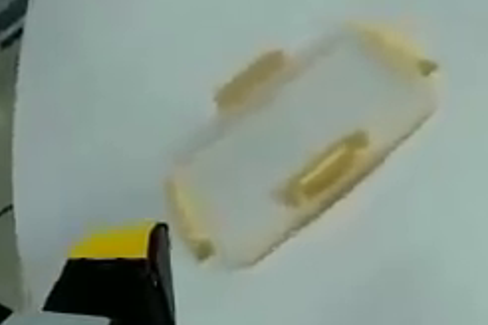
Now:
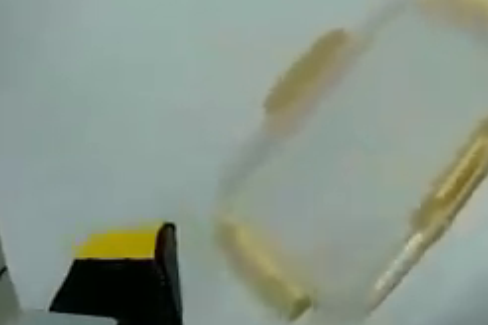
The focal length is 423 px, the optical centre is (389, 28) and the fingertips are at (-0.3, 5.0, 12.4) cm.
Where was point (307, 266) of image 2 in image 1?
[217, 223]
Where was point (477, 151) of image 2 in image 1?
[343, 156]
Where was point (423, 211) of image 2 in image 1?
[289, 190]
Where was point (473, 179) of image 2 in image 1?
[348, 177]
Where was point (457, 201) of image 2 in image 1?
[331, 191]
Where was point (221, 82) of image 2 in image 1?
[199, 80]
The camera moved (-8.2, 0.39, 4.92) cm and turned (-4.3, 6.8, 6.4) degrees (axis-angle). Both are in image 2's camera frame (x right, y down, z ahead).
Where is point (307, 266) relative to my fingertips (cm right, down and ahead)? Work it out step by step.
In image 1: (217, 223)
Lens distortion: too large to triangulate
Estimated depth: about 17.8 cm
Right of the camera: about -4.0 cm
Down from the camera: about 11.5 cm
From the fingertips = (right, down, depth) - fingertips = (-4.0, 11.5, 17.8) - (-0.3, 5.0, 12.4) = (-3.7, 6.5, 5.4) cm
Would closing now pinch that exact spot? no
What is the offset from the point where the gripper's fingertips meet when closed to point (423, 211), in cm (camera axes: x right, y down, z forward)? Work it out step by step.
In image 1: (289, 190)
Lens distortion: large, but it has little effect on this depth
Corrected for the turn = (289, 190) rotated by (4.3, -6.8, -6.4) degrees = (255, 172)
Disparity in x = 255 - 423 = -168 px
Pixels from centre = 255 - 389 = -134 px
Depth = (focal length * move right - pixels from centre * move ahead) / disparity = (423 * (-8.2) - (-134) * 4.92) / (-168) = (-3468.6 - (-659.28)) / (-168) = -2809.32 / (-168) = 16.7 cm
Right of the camera: about 1.4 cm
Down from the camera: about 7.8 cm
From the fingertips = (right, down, depth) - fingertips = (1.4, 7.8, 16.7) - (-0.3, 5.0, 12.4) = (1.7, 2.8, 4.3) cm
Would closing now pinch that exact spot? no
